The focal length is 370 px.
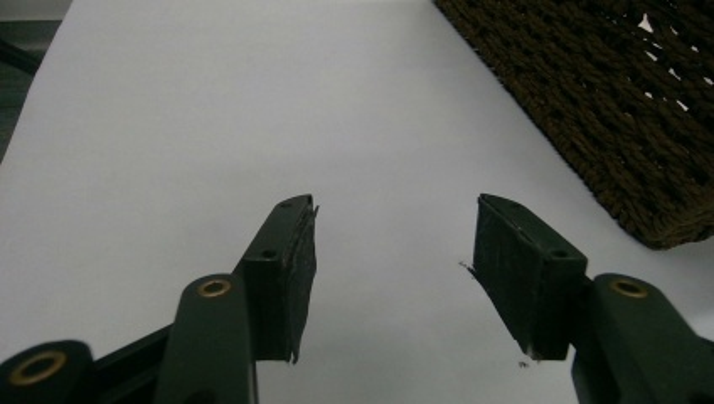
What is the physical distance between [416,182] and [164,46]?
0.616 feet

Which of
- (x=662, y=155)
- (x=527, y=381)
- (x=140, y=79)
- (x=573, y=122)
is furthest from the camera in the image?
(x=140, y=79)

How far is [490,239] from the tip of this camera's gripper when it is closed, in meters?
0.032

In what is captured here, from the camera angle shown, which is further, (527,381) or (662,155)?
(662,155)

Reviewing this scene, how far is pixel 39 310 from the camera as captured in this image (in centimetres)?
13.2

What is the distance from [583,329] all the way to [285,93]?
19.3cm

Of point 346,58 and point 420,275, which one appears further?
point 346,58

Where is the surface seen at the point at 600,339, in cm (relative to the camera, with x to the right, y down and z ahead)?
(4.1, 2.3, 6.2)

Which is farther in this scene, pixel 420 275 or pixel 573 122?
pixel 573 122

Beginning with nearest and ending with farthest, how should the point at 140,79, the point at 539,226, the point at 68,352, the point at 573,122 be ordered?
the point at 68,352 < the point at 539,226 < the point at 573,122 < the point at 140,79

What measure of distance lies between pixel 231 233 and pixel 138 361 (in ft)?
0.324

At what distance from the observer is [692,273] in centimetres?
16.5

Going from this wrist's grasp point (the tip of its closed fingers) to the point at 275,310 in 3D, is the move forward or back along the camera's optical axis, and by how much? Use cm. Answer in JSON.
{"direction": "back", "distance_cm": 4.2}

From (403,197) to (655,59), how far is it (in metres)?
0.120

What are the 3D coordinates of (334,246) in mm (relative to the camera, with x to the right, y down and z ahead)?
(-10, 19, 158)

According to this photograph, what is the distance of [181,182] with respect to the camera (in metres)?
0.172

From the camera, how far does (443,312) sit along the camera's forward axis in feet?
0.473

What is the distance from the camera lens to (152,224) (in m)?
0.157

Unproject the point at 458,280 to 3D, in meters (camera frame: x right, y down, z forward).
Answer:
(0.043, 0.033, 0.154)

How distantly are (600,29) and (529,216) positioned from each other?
0.141m

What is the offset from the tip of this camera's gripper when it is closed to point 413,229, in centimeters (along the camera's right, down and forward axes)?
(1.6, 0.5, 5.3)

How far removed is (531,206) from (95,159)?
0.706 feet

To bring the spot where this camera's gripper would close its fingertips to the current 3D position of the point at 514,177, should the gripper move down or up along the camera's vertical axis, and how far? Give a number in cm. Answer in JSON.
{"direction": "up", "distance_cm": 2.0}

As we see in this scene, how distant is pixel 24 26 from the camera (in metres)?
1.113

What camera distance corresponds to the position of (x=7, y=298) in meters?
0.134

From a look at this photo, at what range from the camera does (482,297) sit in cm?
14.9

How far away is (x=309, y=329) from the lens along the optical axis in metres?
0.136
